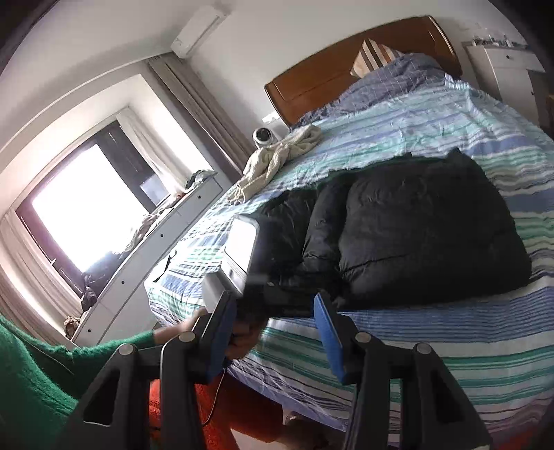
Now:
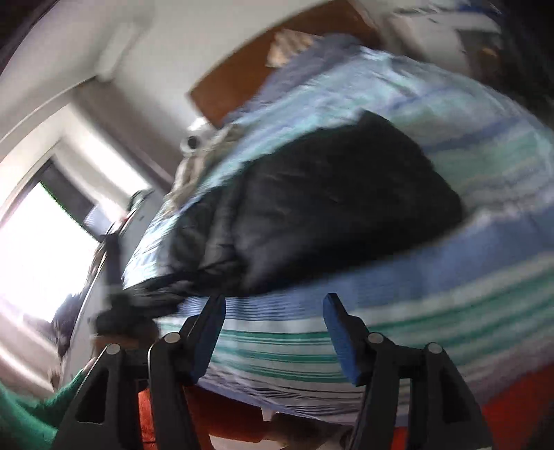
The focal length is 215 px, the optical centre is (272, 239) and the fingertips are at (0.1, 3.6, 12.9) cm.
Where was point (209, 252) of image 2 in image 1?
[307, 261]
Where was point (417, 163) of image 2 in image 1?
[500, 216]
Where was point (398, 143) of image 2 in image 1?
[486, 191]
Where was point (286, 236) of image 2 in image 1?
[386, 264]
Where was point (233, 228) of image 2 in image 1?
[334, 243]
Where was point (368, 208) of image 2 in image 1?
[460, 252]
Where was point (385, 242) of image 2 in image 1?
[468, 286]
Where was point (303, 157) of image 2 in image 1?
[403, 186]
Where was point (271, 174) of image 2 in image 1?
[372, 194]
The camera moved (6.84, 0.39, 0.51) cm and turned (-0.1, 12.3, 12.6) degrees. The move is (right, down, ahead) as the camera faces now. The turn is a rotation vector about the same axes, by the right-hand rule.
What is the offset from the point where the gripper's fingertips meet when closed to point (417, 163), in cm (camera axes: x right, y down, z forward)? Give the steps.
In image 1: (500, 216)
Lens distortion: too large to triangulate
Depth by eye ≈ 19.2 cm
Right of the camera ≈ 16.5 cm
Down from the camera ≈ -8.7 cm
From the fingertips = (right, down, depth) - fingertips = (16.5, -8.7, 19.2) - (0.1, 3.6, 12.9) = (16.4, -12.3, 6.3) cm
Is that point where the fingertips would close? no
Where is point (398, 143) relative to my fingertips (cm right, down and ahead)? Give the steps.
In image 1: (486, 191)
Lens distortion: too large to triangulate
Depth by eye ≈ 22.3 cm
Right of the camera ≈ 16.4 cm
Down from the camera ≈ -12.5 cm
From the fingertips = (right, down, depth) - fingertips = (16.4, -12.5, 22.3) - (0.1, 3.6, 12.9) = (16.3, -16.1, 9.4) cm
Is that point where the fingertips would close? no
